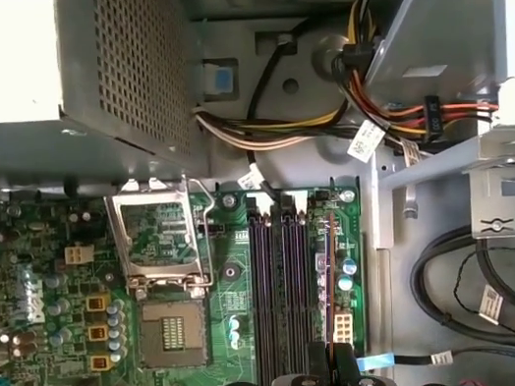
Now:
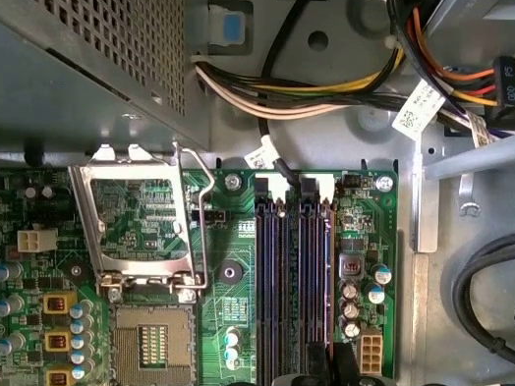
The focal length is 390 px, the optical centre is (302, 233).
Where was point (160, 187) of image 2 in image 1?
[172, 208]
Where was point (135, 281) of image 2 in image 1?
[156, 282]
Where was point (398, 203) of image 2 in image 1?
[361, 210]
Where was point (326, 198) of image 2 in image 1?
[301, 210]
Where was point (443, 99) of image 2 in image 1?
[383, 132]
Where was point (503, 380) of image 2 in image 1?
[452, 347]
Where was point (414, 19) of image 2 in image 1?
[354, 77]
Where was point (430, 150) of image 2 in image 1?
[383, 167]
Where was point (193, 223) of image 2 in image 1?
[199, 235]
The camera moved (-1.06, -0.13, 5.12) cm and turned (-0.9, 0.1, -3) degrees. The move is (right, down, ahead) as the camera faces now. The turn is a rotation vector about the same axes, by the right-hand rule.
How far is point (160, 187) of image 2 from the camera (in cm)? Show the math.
In image 1: (172, 208)
Lens distortion: small
Without the rotation = (172, 208) rotated by (0.9, -0.1, 3) degrees = (173, 195)
Shift in x = 173 - 160 = 13 px
Pixels from centre = 173 - 302 = -129 px
Depth = (focal length × move right - pixels from centre × move ahead) / shift = (390 × (-1.06) - (-129) × 5.12) / 13 = (-413.4 - (-660.48)) / 13 = 247.08 / 13 = 19.0 cm
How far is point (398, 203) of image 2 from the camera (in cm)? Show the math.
In image 1: (361, 210)
Lens distortion: small
Without the rotation = (361, 210) rotated by (0.9, -0.1, 3) degrees = (362, 207)
Shift in x = 362 - 398 = -36 px
Pixels from centre = 362 - 302 = 60 px
Depth = (focal length × move right - pixels from centre × move ahead) / shift = (390 × (-1.06) - 60 × 5.12) / (-36) = (-413.4 - 307.2) / (-36) = -720.6 / (-36) = 20.0 cm
